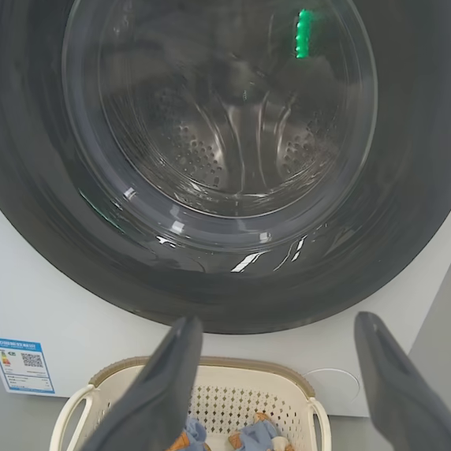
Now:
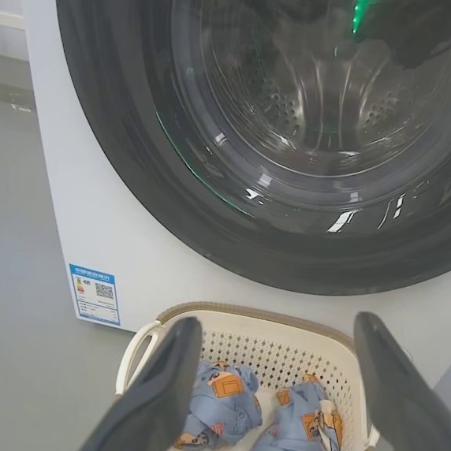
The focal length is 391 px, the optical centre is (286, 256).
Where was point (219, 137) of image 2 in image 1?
[128, 191]
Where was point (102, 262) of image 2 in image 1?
[24, 331]
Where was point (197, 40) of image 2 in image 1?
[96, 100]
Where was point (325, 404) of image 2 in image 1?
[277, 441]
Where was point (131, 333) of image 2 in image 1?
[65, 399]
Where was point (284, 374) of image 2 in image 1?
[234, 416]
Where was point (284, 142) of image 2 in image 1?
[199, 187]
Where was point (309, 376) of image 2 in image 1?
[259, 414]
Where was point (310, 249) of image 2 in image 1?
[237, 289]
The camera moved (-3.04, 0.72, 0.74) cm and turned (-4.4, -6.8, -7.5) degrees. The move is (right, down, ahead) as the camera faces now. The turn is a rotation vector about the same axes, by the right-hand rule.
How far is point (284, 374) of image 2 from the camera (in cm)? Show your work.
In image 1: (234, 416)
Lens distortion: small
With the camera's turn undone = (234, 416) rotated by (4.4, 6.8, 7.5) degrees = (264, 376)
Shift in x = 264 − 284 = -20 px
Pixels from centre = 264 − 286 = -22 px
Depth = (focal length × move right − pixels from centre × move ahead) ÷ shift = (391 × (-3.04) − (-22) × 0.74) ÷ (-20) = (-1188.64 − (-16.28)) ÷ (-20) = -1172.36 ÷ (-20) = 58.6 cm
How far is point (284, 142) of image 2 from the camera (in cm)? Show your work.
In image 1: (199, 187)
Lens distortion: small
With the camera's turn undone = (199, 187) rotated by (4.4, 6.8, 7.5) degrees = (257, 149)
Shift in x = 257 − 284 = -27 px
Pixels from centre = 257 − 286 = -29 px
Depth = (focal length × move right − pixels from centre × move ahead) ÷ shift = (391 × (-3.04) − (-29) × 0.74) ÷ (-27) = (-1188.64 − (-21.46)) ÷ (-27) = -1167.18 ÷ (-27) = 43.2 cm
